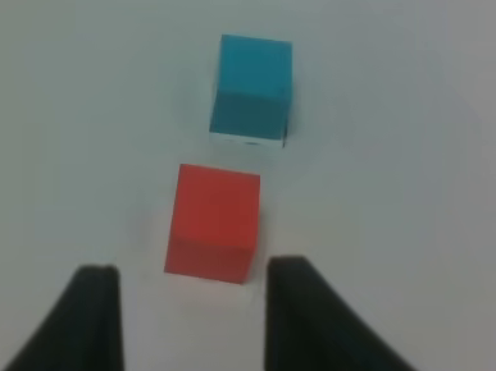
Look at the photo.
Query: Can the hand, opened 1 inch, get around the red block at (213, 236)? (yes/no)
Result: no
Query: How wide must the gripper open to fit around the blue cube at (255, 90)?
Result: 1.6 inches, roughly.
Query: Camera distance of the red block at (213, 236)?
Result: It's 13.5 inches away.
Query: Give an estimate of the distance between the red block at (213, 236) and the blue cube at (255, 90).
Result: 3.6 inches
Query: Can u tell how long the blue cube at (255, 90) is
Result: 2.2 inches end to end.
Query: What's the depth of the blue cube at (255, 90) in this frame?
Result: That's 15.7 inches.
